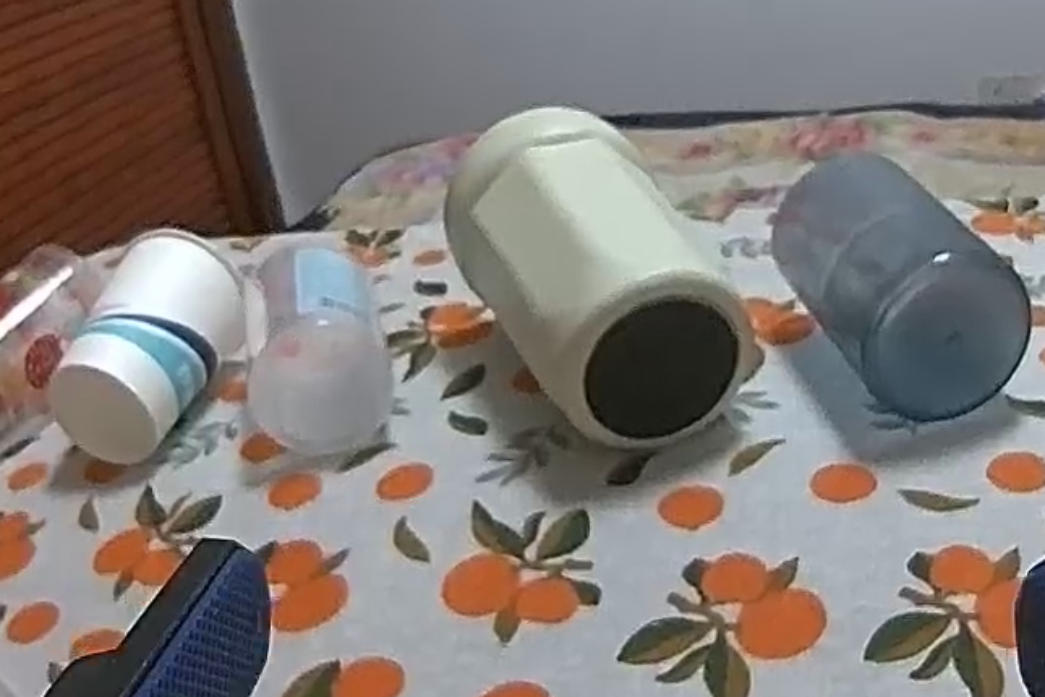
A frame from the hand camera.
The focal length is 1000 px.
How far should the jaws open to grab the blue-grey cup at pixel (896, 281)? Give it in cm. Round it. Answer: 6
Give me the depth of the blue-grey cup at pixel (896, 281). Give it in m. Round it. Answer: 0.31
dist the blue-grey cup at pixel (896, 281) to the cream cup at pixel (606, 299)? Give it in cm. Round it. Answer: 9
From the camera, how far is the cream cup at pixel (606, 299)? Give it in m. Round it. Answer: 0.30
